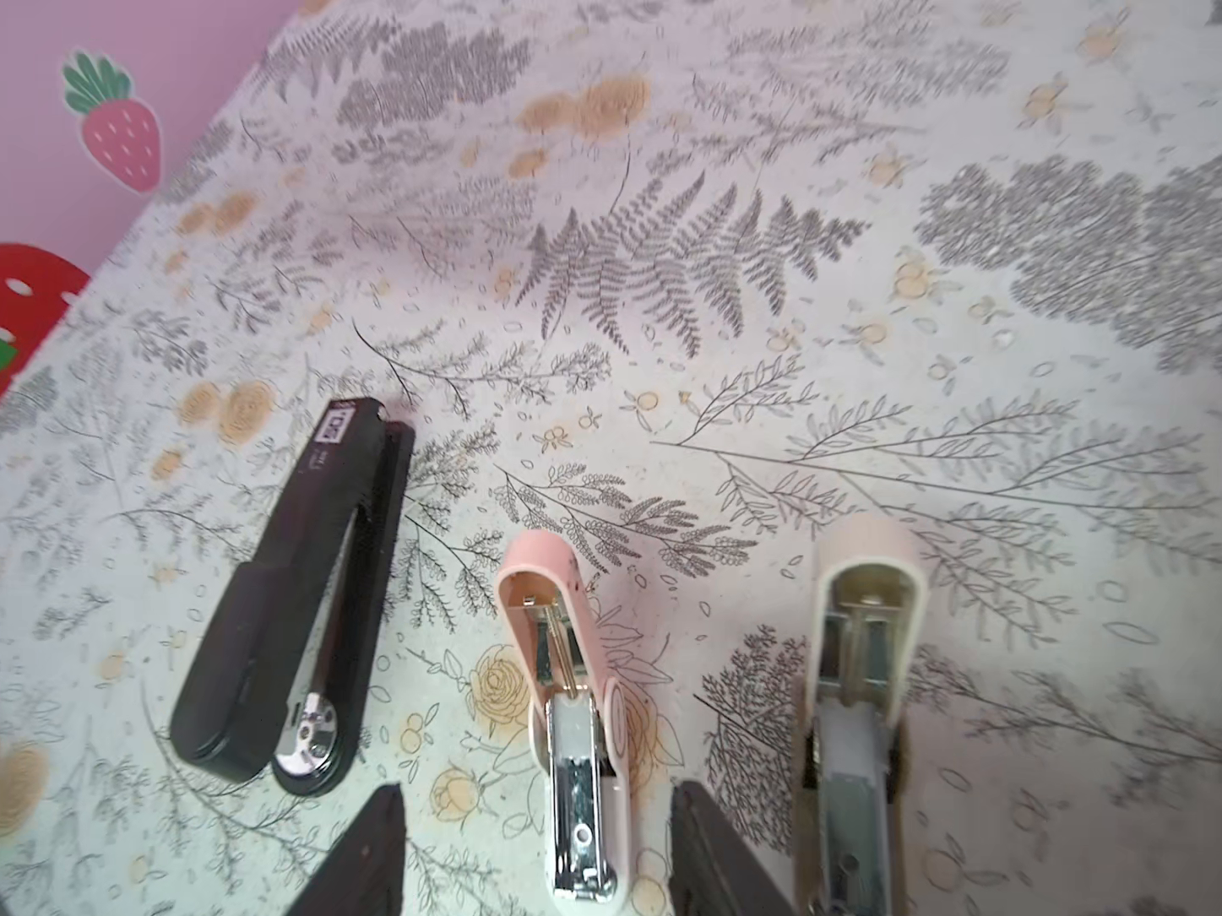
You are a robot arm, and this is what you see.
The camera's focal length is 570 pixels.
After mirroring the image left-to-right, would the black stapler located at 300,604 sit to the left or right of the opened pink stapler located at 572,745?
Right.
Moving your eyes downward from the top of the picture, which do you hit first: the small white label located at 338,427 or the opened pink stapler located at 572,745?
The small white label.
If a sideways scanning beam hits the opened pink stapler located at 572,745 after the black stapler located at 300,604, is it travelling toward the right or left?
Right.
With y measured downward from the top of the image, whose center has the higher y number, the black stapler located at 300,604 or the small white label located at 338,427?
The black stapler.
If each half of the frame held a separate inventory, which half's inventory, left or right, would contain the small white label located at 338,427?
Left.
